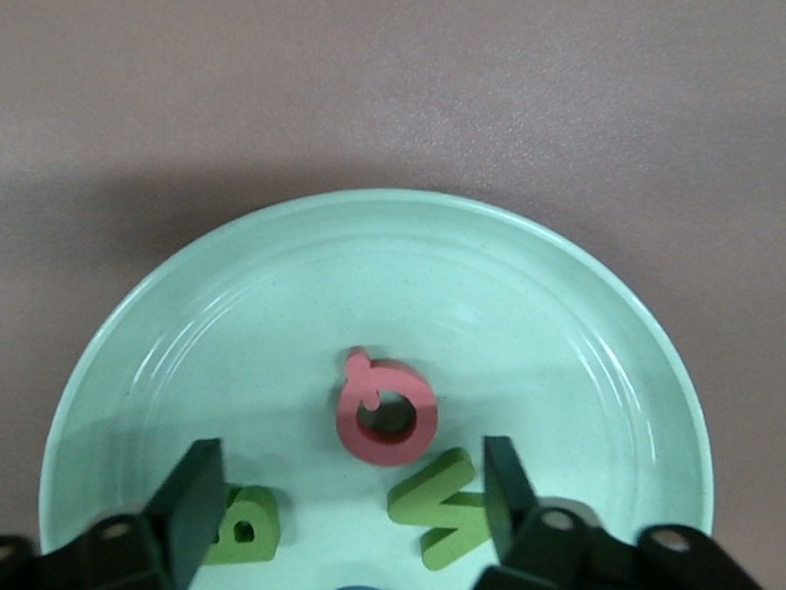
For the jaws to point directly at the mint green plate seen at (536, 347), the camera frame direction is up.
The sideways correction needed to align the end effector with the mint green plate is 6 centimeters to the right.
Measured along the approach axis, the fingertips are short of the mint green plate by 2 centimeters.
